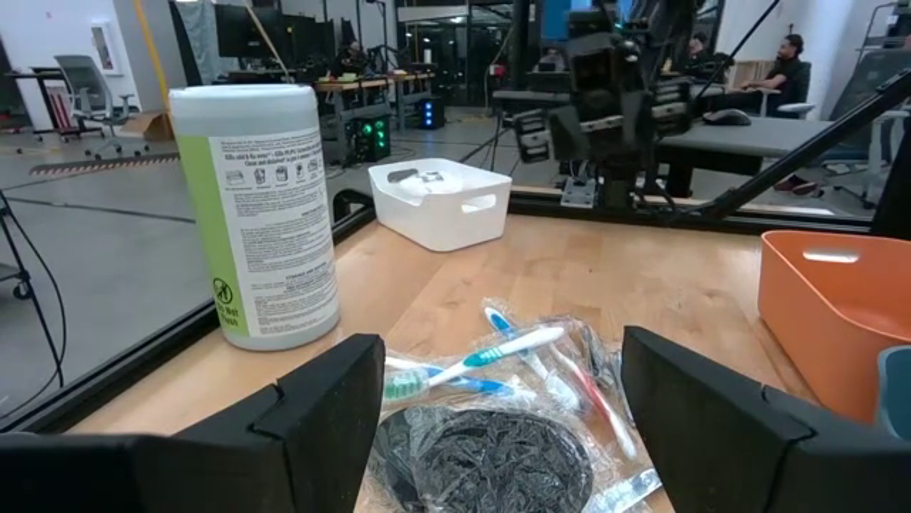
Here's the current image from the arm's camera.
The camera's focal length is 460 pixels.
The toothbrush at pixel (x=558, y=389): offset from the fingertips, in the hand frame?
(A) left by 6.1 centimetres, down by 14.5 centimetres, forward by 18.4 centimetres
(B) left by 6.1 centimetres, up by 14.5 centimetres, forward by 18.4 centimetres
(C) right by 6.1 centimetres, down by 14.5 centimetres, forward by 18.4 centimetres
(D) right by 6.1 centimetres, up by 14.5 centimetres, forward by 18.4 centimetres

(C)

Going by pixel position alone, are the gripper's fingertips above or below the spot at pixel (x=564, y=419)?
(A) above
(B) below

(A)

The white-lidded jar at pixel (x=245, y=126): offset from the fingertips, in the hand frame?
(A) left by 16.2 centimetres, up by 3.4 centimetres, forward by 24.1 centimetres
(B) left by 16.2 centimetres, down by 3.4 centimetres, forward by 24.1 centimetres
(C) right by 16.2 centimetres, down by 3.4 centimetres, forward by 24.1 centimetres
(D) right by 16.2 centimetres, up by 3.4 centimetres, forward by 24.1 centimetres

(A)

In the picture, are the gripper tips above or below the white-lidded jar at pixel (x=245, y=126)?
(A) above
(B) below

(B)

